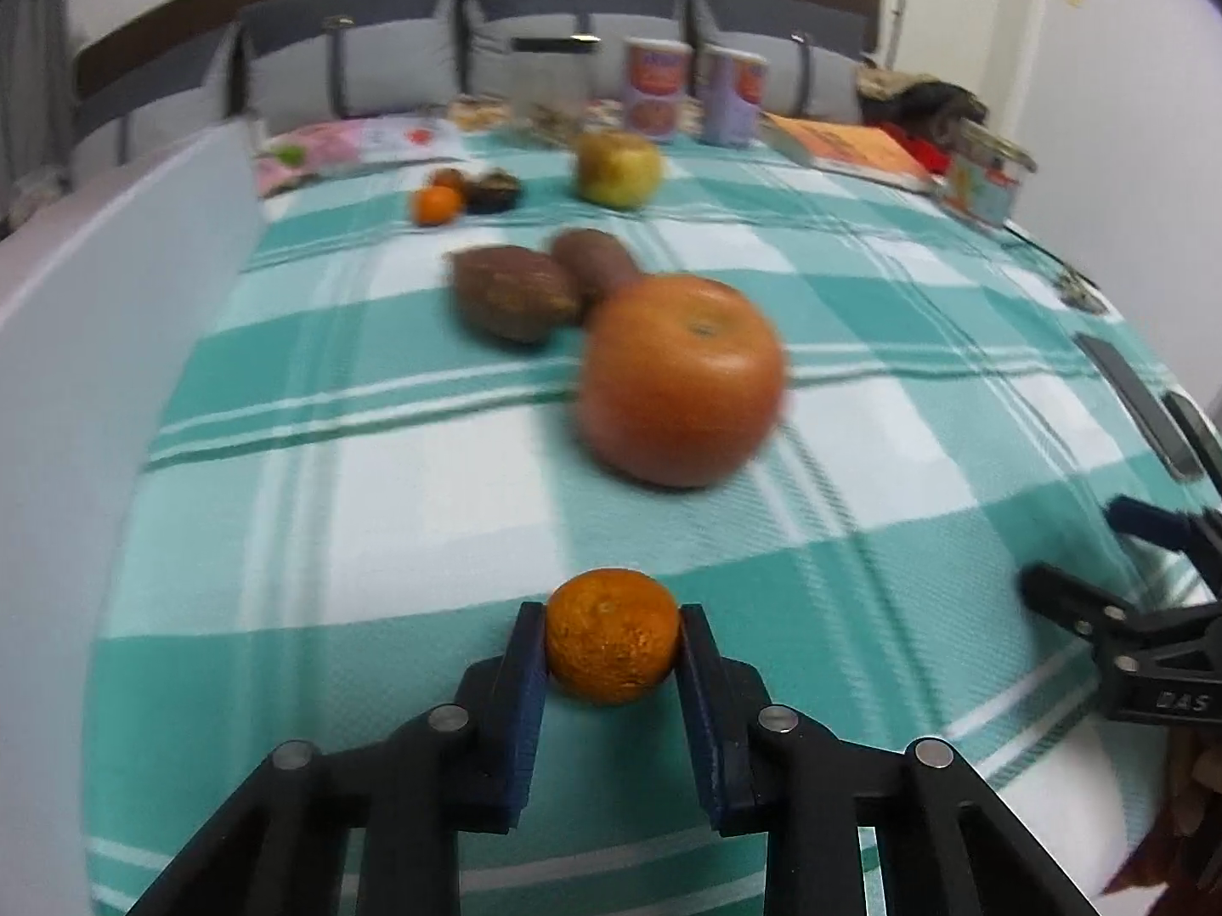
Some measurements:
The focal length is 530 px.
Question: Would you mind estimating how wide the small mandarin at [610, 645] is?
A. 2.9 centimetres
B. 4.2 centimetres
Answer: A

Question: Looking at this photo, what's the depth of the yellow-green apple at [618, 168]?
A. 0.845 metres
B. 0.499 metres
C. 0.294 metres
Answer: C

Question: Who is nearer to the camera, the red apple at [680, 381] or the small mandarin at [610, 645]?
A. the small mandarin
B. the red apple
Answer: A

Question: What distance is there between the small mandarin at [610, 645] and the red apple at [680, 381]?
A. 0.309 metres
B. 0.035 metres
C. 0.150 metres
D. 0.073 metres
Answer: D

